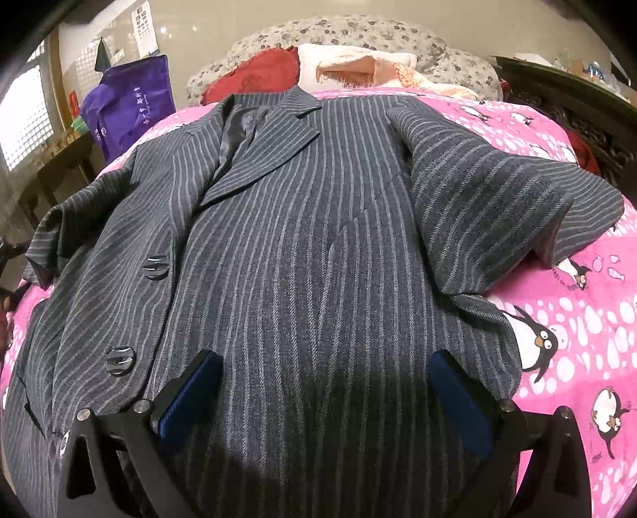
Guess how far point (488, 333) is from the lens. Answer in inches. ~3.7 inches
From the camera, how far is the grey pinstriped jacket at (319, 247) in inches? ~5.5 inches
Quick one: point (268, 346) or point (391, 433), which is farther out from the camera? point (268, 346)
